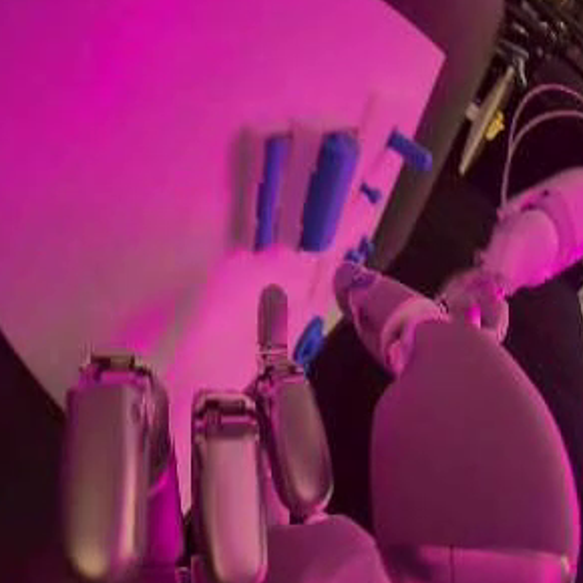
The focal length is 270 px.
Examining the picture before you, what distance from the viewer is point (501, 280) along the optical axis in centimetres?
31.7

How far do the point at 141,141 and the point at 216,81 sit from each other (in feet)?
0.110

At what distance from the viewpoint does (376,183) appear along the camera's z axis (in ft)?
0.954

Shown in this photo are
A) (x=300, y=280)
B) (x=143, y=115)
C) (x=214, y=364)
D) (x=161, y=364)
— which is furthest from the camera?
(x=300, y=280)

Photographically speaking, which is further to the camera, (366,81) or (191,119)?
(366,81)

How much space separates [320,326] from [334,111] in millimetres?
240

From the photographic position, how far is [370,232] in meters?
0.366

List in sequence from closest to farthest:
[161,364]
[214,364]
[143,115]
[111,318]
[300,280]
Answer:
[143,115] < [111,318] < [161,364] < [214,364] < [300,280]

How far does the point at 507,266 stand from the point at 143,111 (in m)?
0.419

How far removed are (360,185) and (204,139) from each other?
0.574 feet

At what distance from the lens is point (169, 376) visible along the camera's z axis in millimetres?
158

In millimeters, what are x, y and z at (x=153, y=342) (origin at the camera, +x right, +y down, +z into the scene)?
(-73, 19, 134)

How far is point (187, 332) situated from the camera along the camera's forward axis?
156 mm

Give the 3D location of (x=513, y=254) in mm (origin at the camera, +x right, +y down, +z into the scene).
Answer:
(307, -58, 303)

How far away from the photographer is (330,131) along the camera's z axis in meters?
0.141

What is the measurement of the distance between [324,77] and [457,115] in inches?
19.56

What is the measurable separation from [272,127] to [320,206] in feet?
0.151

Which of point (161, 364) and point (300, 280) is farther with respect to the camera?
point (300, 280)

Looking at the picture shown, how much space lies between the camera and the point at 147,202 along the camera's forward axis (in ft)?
0.323

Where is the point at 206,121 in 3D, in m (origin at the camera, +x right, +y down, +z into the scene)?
(-0.035, -0.055, 0.102)

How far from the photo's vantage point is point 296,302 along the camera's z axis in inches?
11.09

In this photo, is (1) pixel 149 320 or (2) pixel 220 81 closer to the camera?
(2) pixel 220 81

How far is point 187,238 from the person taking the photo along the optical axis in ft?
0.411
